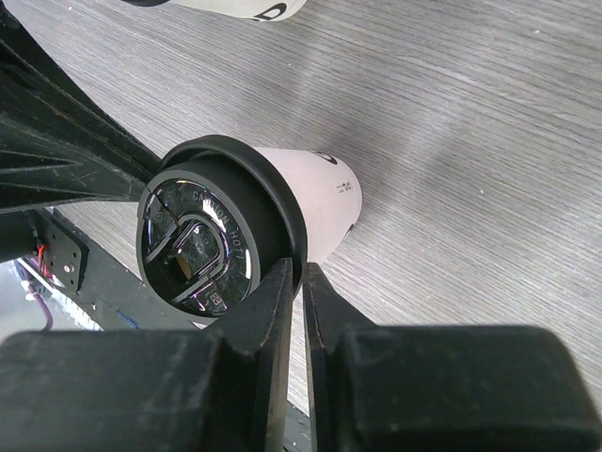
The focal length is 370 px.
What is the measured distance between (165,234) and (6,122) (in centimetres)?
6.8

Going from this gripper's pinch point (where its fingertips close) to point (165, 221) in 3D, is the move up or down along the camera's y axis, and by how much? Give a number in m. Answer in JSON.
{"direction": "up", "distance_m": 0.020}

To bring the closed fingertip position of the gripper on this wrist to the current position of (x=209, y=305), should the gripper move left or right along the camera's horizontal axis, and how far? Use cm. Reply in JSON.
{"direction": "left", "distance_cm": 3.8}

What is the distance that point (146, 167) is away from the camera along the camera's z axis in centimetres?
16.9

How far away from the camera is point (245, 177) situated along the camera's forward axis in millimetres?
145

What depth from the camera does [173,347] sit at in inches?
1.34

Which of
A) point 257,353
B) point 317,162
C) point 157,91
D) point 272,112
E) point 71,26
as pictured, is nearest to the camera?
point 257,353

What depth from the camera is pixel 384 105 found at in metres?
0.222

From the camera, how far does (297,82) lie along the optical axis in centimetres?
24.5

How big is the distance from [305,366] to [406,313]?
10.4 centimetres

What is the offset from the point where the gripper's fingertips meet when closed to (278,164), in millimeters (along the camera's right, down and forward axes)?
(-7, -44, 10)

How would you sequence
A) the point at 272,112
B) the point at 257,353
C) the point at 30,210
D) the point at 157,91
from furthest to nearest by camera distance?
the point at 30,210 → the point at 157,91 → the point at 272,112 → the point at 257,353

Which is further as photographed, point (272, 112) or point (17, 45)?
point (272, 112)

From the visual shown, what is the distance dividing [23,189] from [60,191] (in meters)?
0.012

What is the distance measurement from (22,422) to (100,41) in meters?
0.381

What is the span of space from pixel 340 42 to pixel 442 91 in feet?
0.230

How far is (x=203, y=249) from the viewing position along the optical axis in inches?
6.17

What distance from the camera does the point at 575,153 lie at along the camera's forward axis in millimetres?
184

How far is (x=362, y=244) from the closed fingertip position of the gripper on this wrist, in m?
0.111

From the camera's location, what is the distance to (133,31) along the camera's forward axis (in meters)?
0.304

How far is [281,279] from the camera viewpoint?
0.117m

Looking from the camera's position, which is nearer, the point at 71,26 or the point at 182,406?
the point at 182,406

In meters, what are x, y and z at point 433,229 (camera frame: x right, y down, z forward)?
(0.080, 0.002, 0.226)

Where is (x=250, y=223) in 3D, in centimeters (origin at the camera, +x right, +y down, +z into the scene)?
(-1.9, -0.1, 13.5)

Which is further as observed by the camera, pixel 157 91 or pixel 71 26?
pixel 71 26

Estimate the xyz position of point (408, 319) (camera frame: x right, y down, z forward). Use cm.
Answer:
(7.2, 6.4, 24.8)

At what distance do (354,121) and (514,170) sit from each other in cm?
9.6
